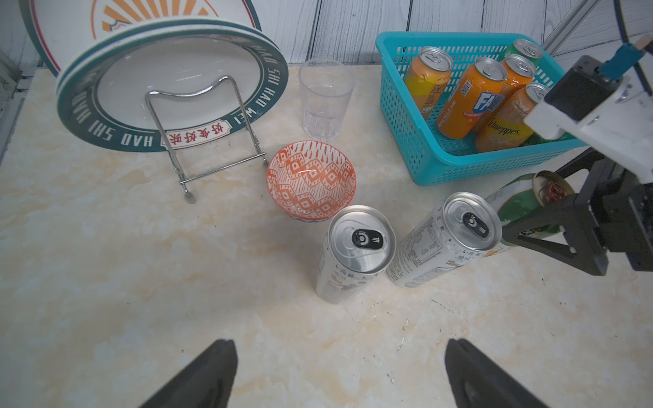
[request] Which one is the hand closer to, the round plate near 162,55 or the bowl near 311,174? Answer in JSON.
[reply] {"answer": "round plate"}
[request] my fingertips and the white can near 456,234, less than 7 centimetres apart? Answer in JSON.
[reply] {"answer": false}
